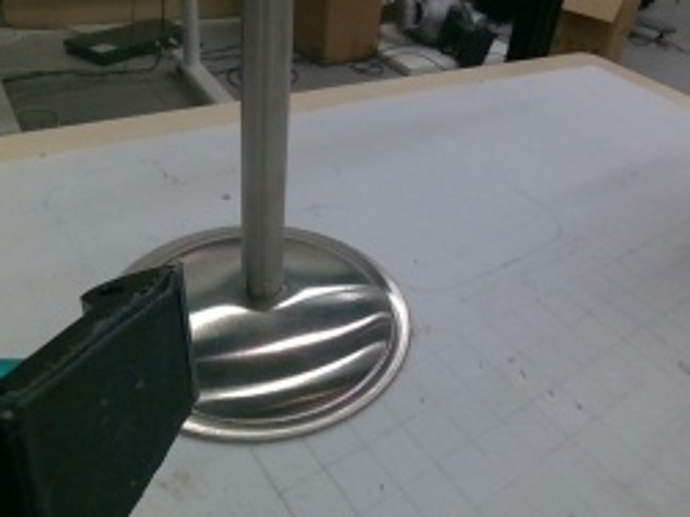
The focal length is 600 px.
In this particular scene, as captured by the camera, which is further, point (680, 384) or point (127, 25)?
point (127, 25)

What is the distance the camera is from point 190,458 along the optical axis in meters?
0.238

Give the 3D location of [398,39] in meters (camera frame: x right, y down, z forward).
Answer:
(0.233, -0.942, 2.543)

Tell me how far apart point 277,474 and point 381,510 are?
0.043 meters

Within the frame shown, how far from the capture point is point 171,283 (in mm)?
81

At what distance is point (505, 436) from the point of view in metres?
0.255

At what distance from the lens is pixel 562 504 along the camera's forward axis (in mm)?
229

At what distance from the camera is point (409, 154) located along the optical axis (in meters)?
0.456

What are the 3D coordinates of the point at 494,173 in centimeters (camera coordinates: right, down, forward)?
(11.5, -6.5, 44.6)

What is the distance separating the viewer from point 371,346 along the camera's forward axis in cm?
28.7

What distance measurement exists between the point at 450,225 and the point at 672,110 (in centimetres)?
38.3

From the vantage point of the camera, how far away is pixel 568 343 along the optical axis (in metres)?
0.303

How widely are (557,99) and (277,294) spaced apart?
0.417 metres

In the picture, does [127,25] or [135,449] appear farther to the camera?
[127,25]

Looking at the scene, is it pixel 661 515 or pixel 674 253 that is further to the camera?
pixel 674 253

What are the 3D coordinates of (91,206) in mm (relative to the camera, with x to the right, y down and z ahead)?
(-146, -30, 365)

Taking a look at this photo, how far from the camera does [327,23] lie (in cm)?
219.4

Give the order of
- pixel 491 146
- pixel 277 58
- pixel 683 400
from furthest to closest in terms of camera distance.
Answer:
pixel 491 146 > pixel 683 400 > pixel 277 58

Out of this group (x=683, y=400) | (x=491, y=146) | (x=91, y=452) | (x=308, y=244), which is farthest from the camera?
(x=491, y=146)

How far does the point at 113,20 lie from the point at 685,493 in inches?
93.90

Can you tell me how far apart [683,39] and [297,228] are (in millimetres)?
3882

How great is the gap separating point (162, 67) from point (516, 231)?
198.1 centimetres

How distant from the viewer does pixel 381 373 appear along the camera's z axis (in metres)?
0.275
